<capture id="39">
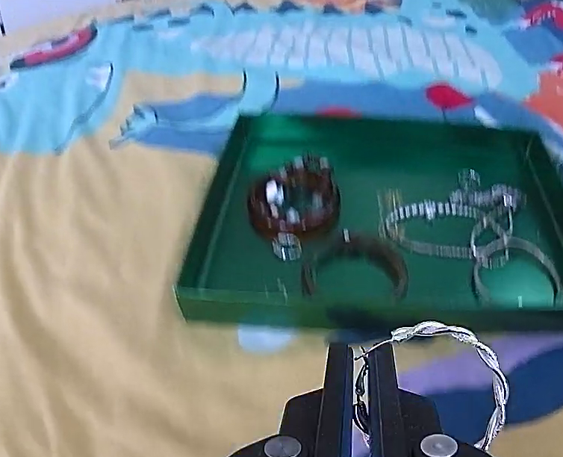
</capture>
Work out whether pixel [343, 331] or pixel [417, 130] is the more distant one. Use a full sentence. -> Depth comparison of pixel [343, 331] and pixel [417, 130]: the farther is pixel [417, 130].
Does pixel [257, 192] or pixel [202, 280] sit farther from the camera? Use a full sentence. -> When pixel [257, 192] and pixel [202, 280] are compared by camera distance, the farther is pixel [257, 192].
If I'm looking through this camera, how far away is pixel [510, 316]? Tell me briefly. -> The distance between the lens and pixel [510, 316] is 0.265 m.
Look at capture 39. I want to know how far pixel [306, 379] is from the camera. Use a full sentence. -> The distance between the camera and pixel [306, 379] comes out to 0.272 m.
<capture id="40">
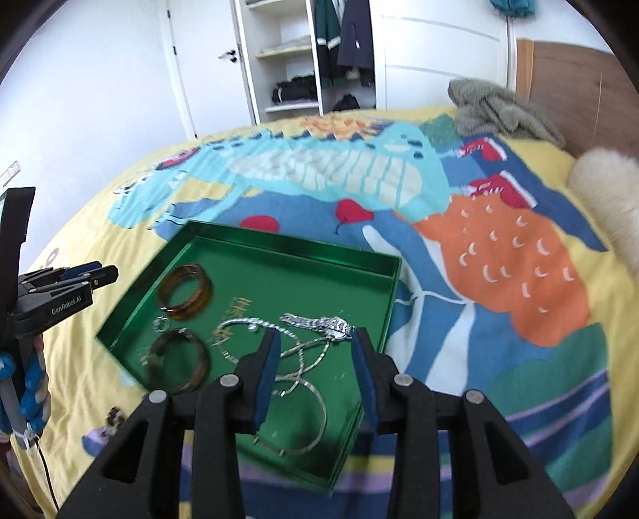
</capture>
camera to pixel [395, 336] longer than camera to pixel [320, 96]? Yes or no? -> No.
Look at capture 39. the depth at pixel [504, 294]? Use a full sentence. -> Relative to the camera, pixel [504, 294] sits at a depth of 0.302 m.
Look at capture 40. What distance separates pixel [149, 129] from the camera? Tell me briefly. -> Pixel [149, 129] appears at a camera distance of 1.529 m.
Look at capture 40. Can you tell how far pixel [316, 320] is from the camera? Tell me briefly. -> The camera is separated from pixel [316, 320] by 0.227 m.
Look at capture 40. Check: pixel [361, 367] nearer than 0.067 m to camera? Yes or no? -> No.
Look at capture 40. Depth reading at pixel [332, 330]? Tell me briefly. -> Pixel [332, 330] sits 0.216 m from the camera.
